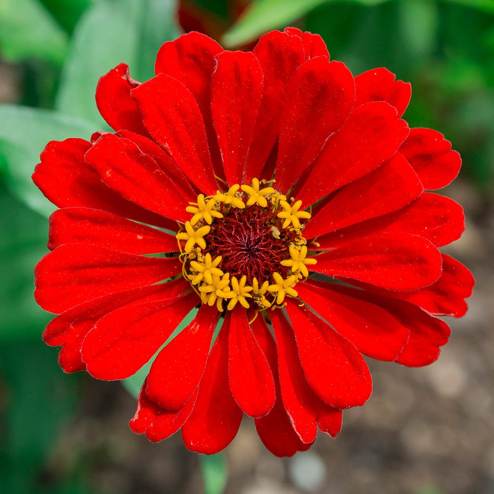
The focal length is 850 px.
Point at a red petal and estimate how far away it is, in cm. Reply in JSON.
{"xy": [276, 81], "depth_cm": 12.9}
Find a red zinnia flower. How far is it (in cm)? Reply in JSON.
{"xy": [249, 238], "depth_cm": 13.7}
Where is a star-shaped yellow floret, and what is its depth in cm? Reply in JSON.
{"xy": [203, 210], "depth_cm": 13.4}
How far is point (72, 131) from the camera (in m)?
0.148
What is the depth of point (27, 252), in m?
0.172
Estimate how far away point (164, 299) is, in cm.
13.1
